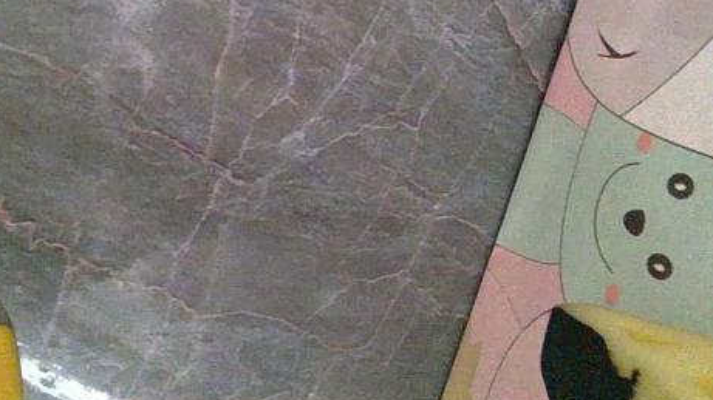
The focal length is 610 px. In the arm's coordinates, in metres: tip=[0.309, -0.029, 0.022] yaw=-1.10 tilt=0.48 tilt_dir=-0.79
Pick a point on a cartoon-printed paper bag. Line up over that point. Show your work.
Cartoon-printed paper bag: pixel (641, 212)
Going straight down, the gripper lands at: (243, 290)
Gap right in the image: about 0.062 m
Gap up in the image: about 0.013 m
Image right, in the arm's axes = (cos(yaw), sin(yaw)) = (cos(-1.10), sin(-1.10)) = (0.454, -0.891)
Image up, in the arm's axes = (-sin(yaw), cos(yaw)) = (0.891, 0.454)
Move = gap right * image right + gap up * image up = 0.062 * (0.454, -0.891) + 0.013 * (0.891, 0.454) = (0.040, -0.049) m
Goal = tip + move = (0.309, -0.029) + (0.040, -0.049) = (0.349, -0.078) m
Length of the move = sqrt(0.040^2 + (-0.049)^2) = 0.063 m
Lined up before the move (within 0.02 m)? 0.063 >= 0.02, so no
